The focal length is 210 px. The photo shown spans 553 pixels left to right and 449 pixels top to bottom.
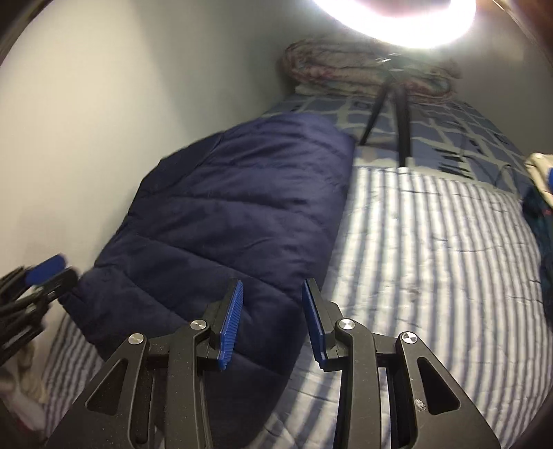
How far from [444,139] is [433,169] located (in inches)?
7.43

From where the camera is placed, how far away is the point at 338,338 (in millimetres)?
71

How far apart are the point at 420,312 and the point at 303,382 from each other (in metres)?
0.106

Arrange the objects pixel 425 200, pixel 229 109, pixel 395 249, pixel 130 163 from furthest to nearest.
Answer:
pixel 229 109 → pixel 130 163 → pixel 425 200 → pixel 395 249

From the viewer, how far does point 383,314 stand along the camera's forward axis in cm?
14.1

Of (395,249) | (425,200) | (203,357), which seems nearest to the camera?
(203,357)

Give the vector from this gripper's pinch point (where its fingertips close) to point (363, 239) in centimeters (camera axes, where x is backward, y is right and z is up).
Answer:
(-6.8, 8.9, 2.6)

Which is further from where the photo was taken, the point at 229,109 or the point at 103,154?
the point at 229,109

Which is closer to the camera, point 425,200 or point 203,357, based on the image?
point 203,357

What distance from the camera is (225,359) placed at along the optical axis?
0.065m

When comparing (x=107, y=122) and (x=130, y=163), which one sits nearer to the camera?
(x=107, y=122)

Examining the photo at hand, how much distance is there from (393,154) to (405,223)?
0.205 meters

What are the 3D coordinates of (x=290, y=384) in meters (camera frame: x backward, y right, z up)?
(-0.120, 0.013, -0.109)

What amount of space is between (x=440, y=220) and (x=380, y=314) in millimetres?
143

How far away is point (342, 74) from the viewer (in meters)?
0.615

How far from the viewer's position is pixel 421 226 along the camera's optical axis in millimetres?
189

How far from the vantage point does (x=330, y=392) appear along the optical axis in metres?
0.109

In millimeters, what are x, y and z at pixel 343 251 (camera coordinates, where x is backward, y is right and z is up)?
(-193, 67, -22)

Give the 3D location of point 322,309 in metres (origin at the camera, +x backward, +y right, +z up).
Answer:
(-0.086, 0.022, -0.035)

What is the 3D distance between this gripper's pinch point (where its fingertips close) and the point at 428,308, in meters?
0.129

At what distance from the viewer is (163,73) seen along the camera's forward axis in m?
0.310

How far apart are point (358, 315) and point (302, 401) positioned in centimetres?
7.8

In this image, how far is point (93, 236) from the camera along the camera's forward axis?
26.7cm

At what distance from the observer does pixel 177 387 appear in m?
0.044

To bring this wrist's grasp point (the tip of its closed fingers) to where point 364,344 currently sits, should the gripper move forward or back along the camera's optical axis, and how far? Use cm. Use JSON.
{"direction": "back", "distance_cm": 6.7}

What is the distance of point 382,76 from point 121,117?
0.833 metres

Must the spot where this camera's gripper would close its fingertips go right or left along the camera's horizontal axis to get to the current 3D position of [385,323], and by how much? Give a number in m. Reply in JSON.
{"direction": "right", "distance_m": 0.086}
